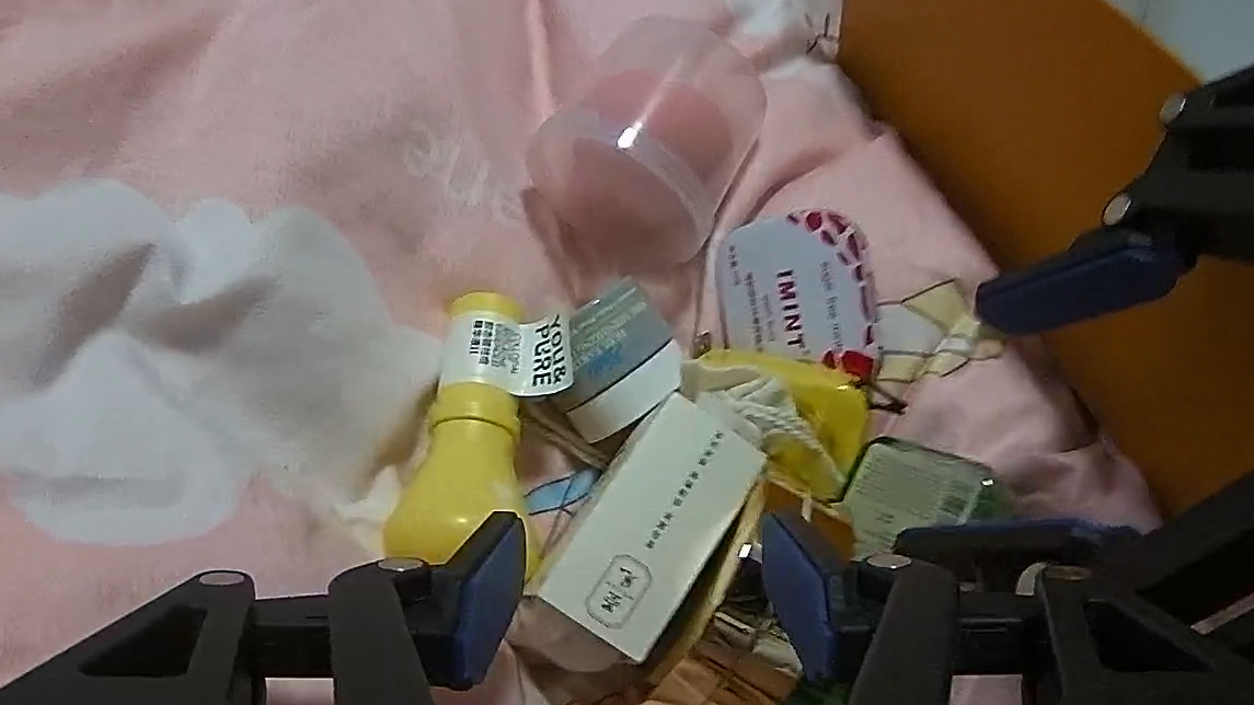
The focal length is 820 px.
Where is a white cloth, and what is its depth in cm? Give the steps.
Position in the image: (758, 408)
Endpoints: (687, 363), (825, 449)
Size in the image = sqrt((825 - 687)^2 + (449 - 363)^2) = 163 px
Real size: about 4.4 cm
Distance from the camera = focal length * real size / size in the image = 820 * 4.4 / 163 = 22.1 cm
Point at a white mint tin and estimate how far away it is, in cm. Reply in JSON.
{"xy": [798, 287], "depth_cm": 24.4}
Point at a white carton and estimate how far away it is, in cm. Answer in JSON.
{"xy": [649, 544], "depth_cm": 17.5}
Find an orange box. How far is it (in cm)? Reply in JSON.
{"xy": [1000, 85], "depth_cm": 25.0}
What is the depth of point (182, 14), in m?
0.220
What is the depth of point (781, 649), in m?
0.177
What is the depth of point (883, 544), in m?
0.204
